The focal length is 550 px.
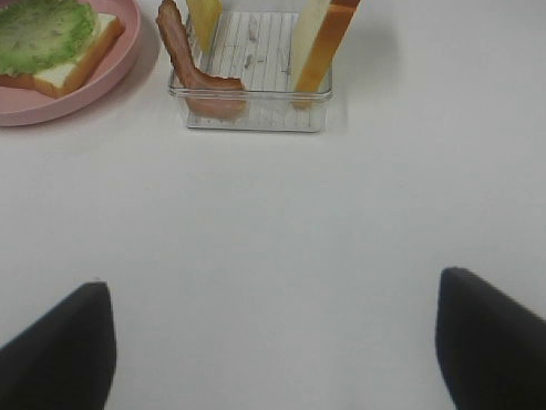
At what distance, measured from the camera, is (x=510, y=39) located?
0.530 metres

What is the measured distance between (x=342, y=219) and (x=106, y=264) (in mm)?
173

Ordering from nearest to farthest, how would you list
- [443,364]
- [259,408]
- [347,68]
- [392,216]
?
[443,364] < [259,408] < [392,216] < [347,68]

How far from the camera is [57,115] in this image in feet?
1.524

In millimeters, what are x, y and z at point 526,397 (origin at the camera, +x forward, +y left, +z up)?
(88, -39, -29)

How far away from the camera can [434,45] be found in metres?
0.527

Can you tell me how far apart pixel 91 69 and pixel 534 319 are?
478mm

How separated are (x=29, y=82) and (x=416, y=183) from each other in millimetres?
343

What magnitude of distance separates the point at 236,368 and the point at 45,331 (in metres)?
0.269

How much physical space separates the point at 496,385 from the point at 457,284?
0.020 m

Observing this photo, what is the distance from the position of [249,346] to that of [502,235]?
196 millimetres

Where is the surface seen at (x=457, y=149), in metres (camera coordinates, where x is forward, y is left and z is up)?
(0.451, -0.150, 0.046)

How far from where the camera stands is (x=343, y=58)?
521 millimetres

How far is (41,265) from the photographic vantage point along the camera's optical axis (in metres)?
0.396

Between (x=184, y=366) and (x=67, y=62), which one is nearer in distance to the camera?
(x=184, y=366)

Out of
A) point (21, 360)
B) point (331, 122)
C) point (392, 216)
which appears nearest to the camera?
point (21, 360)

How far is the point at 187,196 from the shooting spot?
16.87 inches

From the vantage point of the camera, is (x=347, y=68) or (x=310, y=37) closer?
(x=310, y=37)

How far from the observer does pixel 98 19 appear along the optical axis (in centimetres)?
52.3

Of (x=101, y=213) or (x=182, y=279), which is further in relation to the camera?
(x=101, y=213)

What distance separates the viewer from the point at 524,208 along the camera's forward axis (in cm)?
41.6

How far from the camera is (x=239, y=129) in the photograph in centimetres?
46.6

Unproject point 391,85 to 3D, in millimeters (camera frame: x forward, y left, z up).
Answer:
(497, -107, 108)
